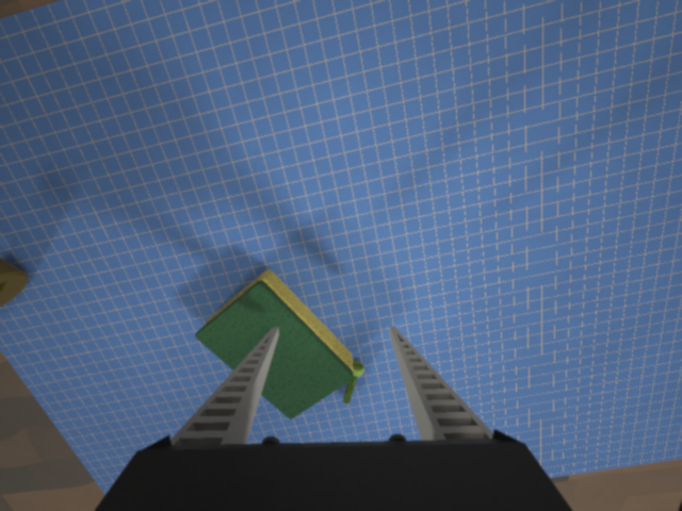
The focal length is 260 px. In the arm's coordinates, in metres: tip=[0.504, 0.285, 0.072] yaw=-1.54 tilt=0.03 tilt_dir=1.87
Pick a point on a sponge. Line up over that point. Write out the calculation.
Sponge: at (298, 347)
Where the gripper would land: (335, 302)
Offset right in the image ≈ -0.024 m
Offset up in the image ≈ -0.020 m
Image right, in the arm's axes = (cos(yaw), sin(yaw)) = (cos(-1.54), sin(-1.54)) = (0.031, -1.000)
Image up, in the arm's axes = (-sin(yaw), cos(yaw)) = (1.000, 0.031)
Move = offset right * image right + offset up * image up = -0.024 * (0.031, -1.000) + (-0.020) * (1.000, 0.031) = (-0.021, 0.023) m
Goal = tip + move = (0.504, 0.285) + (-0.021, 0.023) = (0.483, 0.308) m
Distance to move = sqrt((-0.021)^2 + 0.023^2) = 0.031 m
Lined up before moving (within 0.02 m)? 0.031 >= 0.02, so no
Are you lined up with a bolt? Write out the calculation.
Bolt: at (350, 386)
Where the gripper would land: (335, 302)
Offset right in the image ≈ 0.011 m
Offset up in the image ≈ -0.068 m
Image right, in the arm's axes = (cos(yaw), sin(yaw)) = (cos(-1.54), sin(-1.54)) = (0.031, -1.000)
Image up, in the arm's axes = (-sin(yaw), cos(yaw)) = (1.000, 0.031)
Move = offset right * image right + offset up * image up = 0.011 * (0.031, -1.000) + (-0.068) * (1.000, 0.031) = (-0.068, -0.013) m
Goal = tip + move = (0.504, 0.285) + (-0.068, -0.013) = (0.436, 0.272) m
Distance to move = sqrt((-0.068)^2 + (-0.013)^2) = 0.069 m
Lined up (within 0.02 m)? 0.069 >= 0.02, so no
